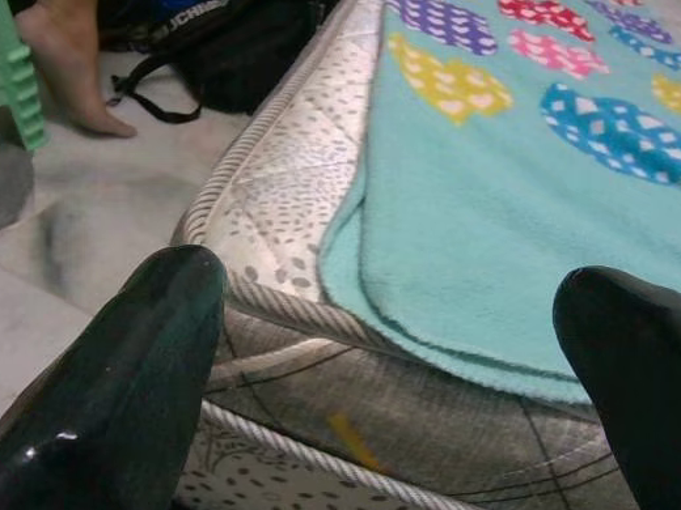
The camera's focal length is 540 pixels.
Which one is closer to the lens, the surface at (538, 7) or the surface at (282, 332), in this image?
Answer: The surface at (282, 332), by the look of it.
the blanket @ (346, 245) further from lens than the surface at (172, 421)
(yes/no)
Answer: Yes
Which of the surface at (273, 230) and the surface at (144, 403) is at the greater distance from the camera?
Answer: I'd go with the surface at (273, 230).
At what distance from the camera does the surface at (427, 85) appear?
Answer: The depth is 0.436 metres.
depth from camera for the surface at (496, 356)
Answer: Its depth is about 0.232 metres.
